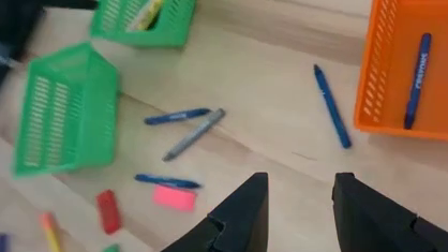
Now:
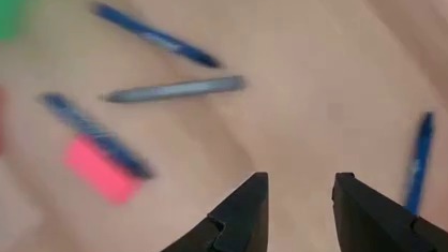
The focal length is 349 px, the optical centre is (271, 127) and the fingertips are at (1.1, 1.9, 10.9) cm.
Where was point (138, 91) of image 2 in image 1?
[178, 145]
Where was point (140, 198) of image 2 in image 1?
[198, 201]
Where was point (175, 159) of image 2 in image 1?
[209, 170]
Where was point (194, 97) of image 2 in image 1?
[205, 132]
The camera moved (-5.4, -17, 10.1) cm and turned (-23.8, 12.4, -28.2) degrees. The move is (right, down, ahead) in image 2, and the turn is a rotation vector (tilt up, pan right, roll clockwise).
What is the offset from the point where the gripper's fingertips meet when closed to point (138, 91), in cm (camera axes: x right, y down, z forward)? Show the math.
In image 1: (178, 145)
Lens distortion: small
Corrected for the turn = (178, 145) rotated by (23.8, -12.4, 28.2) degrees = (121, -84)
Parallax in y = -84 − 91 = -175 px
Pixels from centre = -84 − 127 = -211 px
Depth = (focal length × move down − pixels from centre × move ahead) ÷ parallax = (349 × (-17) − (-211) × 10.1) ÷ (-175) = (-5933 − (-2131.1)) ÷ (-175) = -3801.9 ÷ (-175) = 21.7 cm
Right of the camera = (x − centre x) × depth ÷ focal length = (138 − 271) × 21.7 ÷ 349 = -8.3 cm
Down from the camera = (y − centre y) × depth ÷ focal length = (91 − 127) × 21.7 ÷ 349 = -2.2 cm
From the fingertips = (right, down, depth) − fingertips = (-8.3, -2.2, 21.7) − (1.1, 1.9, 10.9) = (-9.4, -4.1, 10.8) cm
Between the fingers? no
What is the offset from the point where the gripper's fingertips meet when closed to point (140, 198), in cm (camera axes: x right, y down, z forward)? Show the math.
In image 1: (198, 201)
Lens distortion: small
Corrected for the turn = (198, 201) rotated by (23.8, -12.4, 28.2) degrees = (121, -9)
Parallax in y = -9 − 198 = -207 px
Pixels from centre = -9 − 127 = -136 px
Depth = (focal length × move down − pixels from centre × move ahead) ÷ parallax = (349 × (-17) − (-136) × 10.1) ÷ (-207) = (-5933 − (-1373.6)) ÷ (-207) = -4559.4 ÷ (-207) = 22.0 cm
Right of the camera = (x − centre x) × depth ÷ focal length = (140 − 271) × 22.0 ÷ 349 = -8.3 cm
Down from the camera = (y − centre y) × depth ÷ focal length = (198 − 127) × 22.0 ÷ 349 = 4.5 cm
From the fingertips = (right, down, depth) − fingertips = (-8.3, 4.5, 22.0) − (1.1, 1.9, 10.9) = (-9.4, 2.6, 11.1) cm
Between the fingers? no
